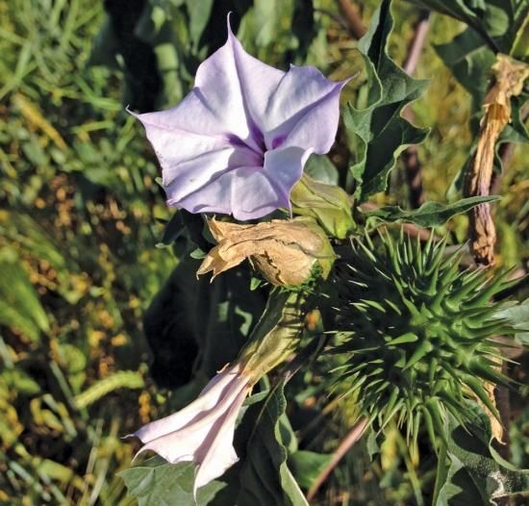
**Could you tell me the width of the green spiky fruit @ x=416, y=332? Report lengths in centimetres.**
About 4.9 centimetres.

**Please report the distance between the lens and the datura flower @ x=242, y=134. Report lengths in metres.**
Approximately 0.295 metres.

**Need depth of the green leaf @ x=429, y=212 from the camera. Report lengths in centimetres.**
Somewhere near 31.5 centimetres.

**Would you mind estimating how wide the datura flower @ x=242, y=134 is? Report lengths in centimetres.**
Close to 5.4 centimetres.

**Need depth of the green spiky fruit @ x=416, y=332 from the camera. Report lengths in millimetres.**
I'd say 296 millimetres.

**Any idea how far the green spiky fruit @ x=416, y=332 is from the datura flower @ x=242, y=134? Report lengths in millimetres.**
Roughly 70 millimetres in a straight line.

